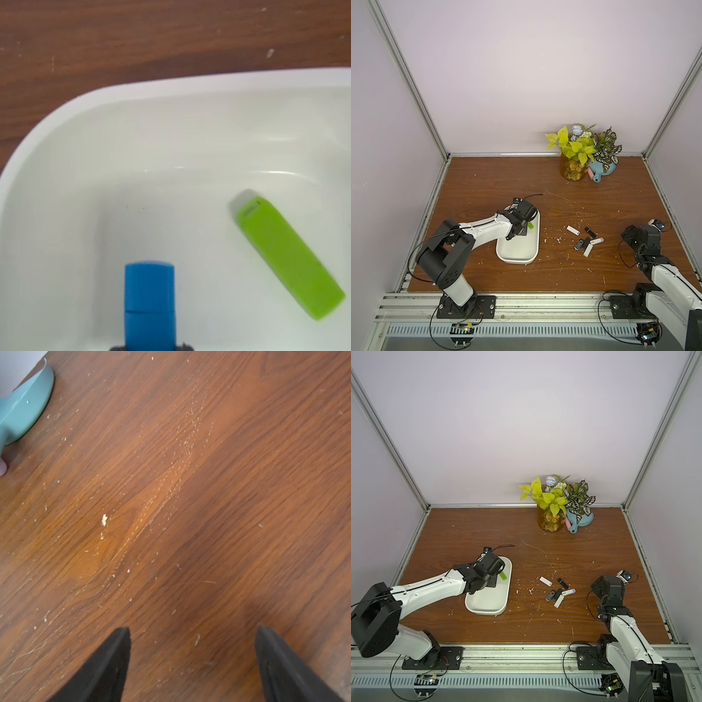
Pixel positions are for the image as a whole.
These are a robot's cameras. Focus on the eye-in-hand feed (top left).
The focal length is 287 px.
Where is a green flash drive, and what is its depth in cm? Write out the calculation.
Position in the image: (289, 252)
Endpoints: (269, 266), (302, 240)
Span in the image = √((302 - 269)² + (266 - 240)²) = 42 px
True span ≈ 2.0 cm
Distance from the camera = focal length × true span / span in the image = 287 × 2.0 / 42 = 13.7 cm
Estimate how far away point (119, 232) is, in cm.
15.9
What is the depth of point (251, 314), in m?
0.147
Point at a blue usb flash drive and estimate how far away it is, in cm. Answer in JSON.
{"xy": [150, 298], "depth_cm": 9.1}
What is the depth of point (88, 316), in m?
0.157
